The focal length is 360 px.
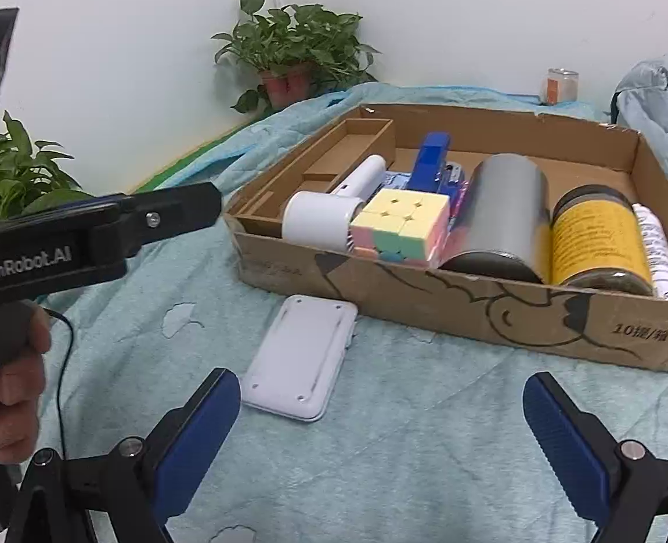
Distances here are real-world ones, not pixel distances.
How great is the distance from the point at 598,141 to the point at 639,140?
0.217 feet

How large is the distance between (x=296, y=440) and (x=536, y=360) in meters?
0.185

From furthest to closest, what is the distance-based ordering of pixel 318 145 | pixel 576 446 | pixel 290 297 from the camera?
pixel 318 145, pixel 290 297, pixel 576 446

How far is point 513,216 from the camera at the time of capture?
0.761ft

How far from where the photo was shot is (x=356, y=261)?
263 mm

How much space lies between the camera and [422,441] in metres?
0.210

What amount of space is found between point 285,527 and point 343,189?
0.906 feet

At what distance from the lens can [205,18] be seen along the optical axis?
0.785m

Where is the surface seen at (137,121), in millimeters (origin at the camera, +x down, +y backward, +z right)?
(-371, -749, -509)

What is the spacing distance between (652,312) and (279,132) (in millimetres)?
659

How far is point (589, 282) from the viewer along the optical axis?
0.181m

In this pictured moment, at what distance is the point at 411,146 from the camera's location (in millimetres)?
553

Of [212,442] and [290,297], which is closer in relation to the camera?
[212,442]

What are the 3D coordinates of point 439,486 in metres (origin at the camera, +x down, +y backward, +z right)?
(0.132, -0.181, 0.060)

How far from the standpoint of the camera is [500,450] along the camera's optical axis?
188mm

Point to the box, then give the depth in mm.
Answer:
(493,314), 233 mm

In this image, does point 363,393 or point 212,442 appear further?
point 363,393

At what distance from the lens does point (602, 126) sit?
1.202 feet
